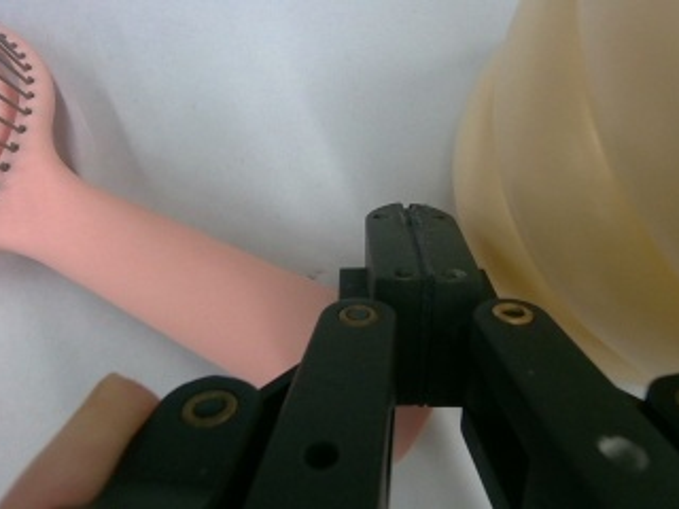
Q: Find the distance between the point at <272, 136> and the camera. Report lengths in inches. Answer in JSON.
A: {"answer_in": 5.1}
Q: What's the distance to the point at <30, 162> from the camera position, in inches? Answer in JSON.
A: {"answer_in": 4.2}
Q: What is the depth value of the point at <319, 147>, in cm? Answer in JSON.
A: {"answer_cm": 12.9}
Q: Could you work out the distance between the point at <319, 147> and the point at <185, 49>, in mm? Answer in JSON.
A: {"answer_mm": 47}
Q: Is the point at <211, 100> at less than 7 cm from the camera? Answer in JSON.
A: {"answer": false}
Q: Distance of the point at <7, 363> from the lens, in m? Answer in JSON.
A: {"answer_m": 0.122}
